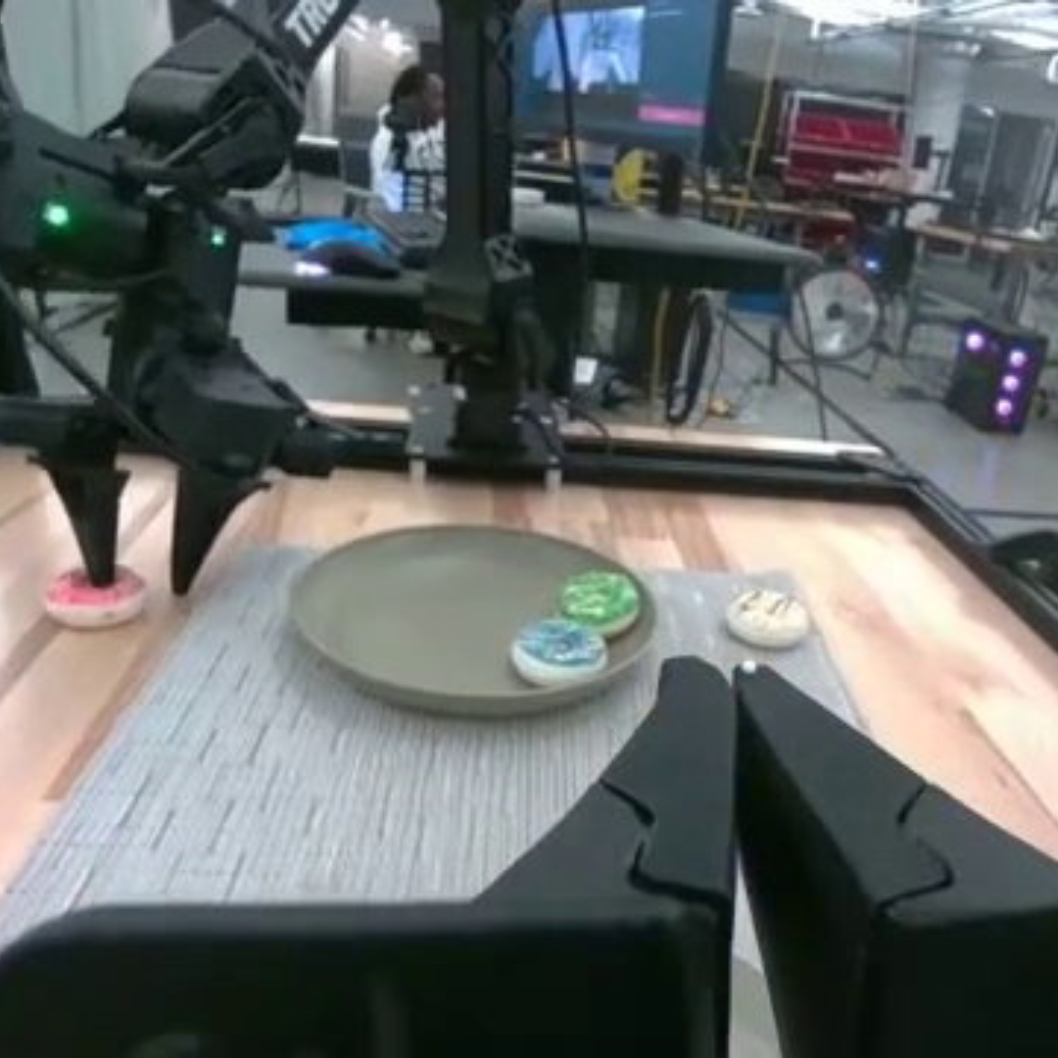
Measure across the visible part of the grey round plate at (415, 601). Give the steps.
Physical span ~ 19.2 cm
Opposite edges: (295, 621), (653, 621)
Apparent span = 653 - 295 = 358 px
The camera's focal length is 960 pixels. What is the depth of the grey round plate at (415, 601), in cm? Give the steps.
Depth = focal length * physical span / apparent span = 960 * 19.2 / 358 = 51.5 cm
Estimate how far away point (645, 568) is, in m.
0.644
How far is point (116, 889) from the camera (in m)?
0.336
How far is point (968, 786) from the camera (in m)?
0.462
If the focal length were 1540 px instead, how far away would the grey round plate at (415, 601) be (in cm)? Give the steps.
Depth = focal length * physical span / apparent span = 1540 * 19.2 / 358 = 82.6 cm
